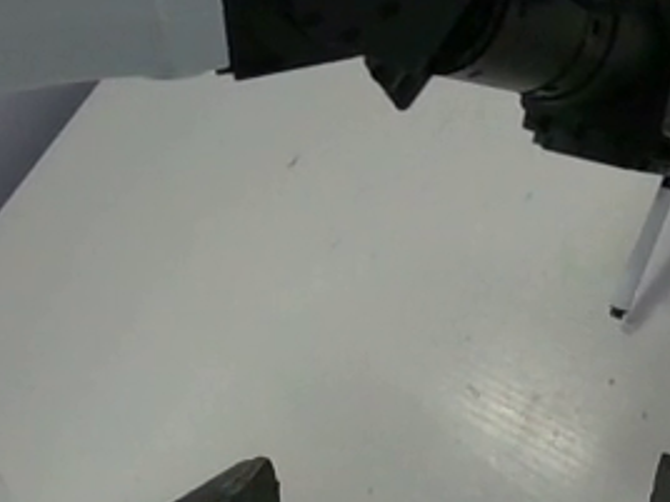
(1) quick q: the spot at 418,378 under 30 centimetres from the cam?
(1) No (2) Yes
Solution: 1
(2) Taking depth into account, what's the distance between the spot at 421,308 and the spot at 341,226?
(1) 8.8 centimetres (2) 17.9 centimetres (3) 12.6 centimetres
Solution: 1
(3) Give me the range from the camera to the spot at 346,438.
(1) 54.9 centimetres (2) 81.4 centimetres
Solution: 1
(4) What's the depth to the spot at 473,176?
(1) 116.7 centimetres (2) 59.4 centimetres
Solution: 2
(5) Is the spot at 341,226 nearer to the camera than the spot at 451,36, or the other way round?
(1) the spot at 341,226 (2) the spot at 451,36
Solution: 2
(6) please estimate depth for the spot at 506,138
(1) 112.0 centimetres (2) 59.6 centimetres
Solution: 2
